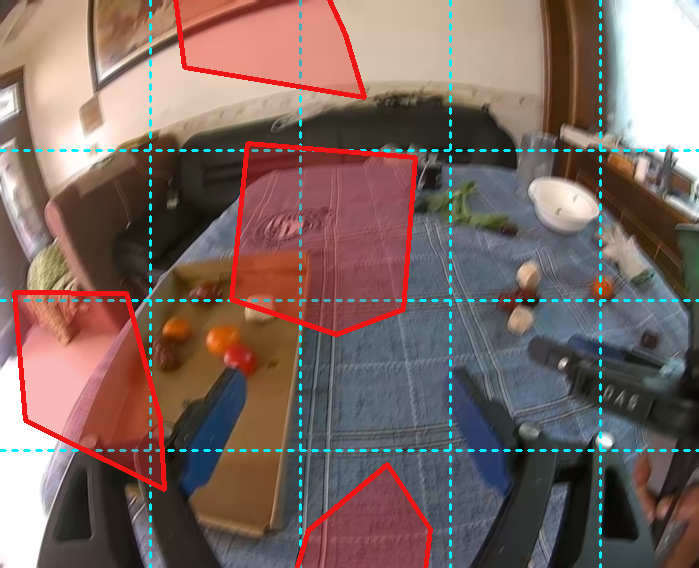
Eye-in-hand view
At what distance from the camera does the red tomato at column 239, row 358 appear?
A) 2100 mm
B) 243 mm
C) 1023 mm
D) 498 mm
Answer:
B) 243 mm
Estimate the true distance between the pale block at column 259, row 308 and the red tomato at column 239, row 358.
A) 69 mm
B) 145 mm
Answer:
A) 69 mm
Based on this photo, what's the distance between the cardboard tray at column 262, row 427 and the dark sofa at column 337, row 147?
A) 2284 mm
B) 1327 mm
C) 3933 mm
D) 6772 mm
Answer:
B) 1327 mm
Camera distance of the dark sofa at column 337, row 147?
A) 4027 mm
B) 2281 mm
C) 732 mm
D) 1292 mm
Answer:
D) 1292 mm
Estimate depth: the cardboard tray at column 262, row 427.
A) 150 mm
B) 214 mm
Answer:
B) 214 mm
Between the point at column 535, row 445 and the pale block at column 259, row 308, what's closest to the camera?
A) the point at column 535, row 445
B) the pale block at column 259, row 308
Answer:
A) the point at column 535, row 445
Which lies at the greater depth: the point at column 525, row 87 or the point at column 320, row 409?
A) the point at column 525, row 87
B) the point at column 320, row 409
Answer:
A) the point at column 525, row 87
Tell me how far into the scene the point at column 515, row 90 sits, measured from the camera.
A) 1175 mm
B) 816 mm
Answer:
A) 1175 mm
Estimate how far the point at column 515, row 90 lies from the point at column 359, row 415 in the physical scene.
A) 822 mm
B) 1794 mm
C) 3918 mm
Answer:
B) 1794 mm
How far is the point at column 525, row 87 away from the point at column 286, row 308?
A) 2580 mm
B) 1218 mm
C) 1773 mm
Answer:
C) 1773 mm
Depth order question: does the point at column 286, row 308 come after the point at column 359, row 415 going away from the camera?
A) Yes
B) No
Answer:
A) Yes
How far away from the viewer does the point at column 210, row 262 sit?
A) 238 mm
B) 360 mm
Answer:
B) 360 mm
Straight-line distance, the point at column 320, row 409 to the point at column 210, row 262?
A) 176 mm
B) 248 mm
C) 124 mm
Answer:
B) 248 mm
